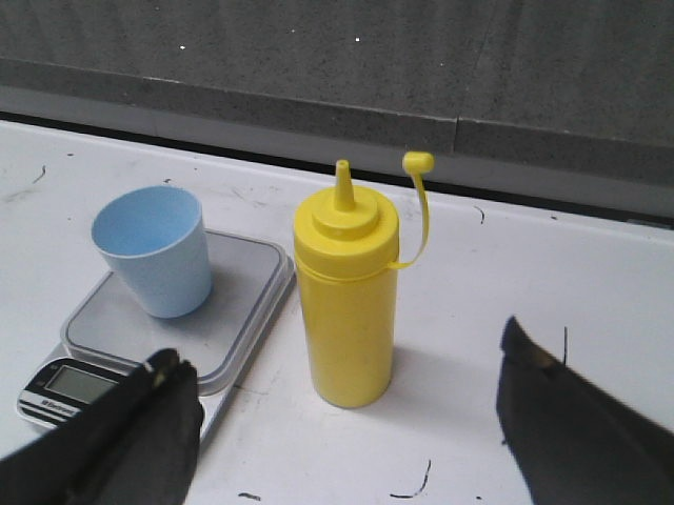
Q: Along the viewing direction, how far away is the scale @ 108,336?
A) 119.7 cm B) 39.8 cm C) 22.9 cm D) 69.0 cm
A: B
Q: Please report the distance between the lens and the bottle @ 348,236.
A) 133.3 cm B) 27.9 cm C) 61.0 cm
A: B
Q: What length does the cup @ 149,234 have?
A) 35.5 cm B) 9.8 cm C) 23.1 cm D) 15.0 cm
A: B
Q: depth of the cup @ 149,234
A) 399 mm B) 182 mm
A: A
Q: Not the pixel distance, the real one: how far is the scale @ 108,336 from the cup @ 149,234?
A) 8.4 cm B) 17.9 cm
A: A
